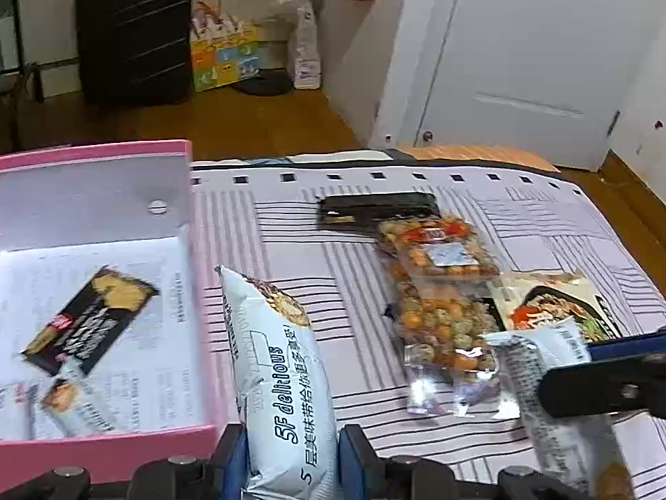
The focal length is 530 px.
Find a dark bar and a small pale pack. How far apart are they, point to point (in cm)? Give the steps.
Dark bar: pixel (376, 208), depth ≈ 51.7 cm
Small pale pack: pixel (59, 404), depth ≈ 34.4 cm
Offset across the image ≈ 30.5 cm
Depth offset = 51.7 − 34.4 = 17.3 cm
Distance = √(offset across the image² + depth offset²) = √(30.5² + 17.3²) = 35.1 cm
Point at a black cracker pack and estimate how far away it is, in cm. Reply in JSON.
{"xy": [87, 320], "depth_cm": 40.9}
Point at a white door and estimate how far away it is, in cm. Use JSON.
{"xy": [547, 10], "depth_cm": 123.5}
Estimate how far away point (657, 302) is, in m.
0.533
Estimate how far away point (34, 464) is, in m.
0.246
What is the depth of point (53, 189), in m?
0.436
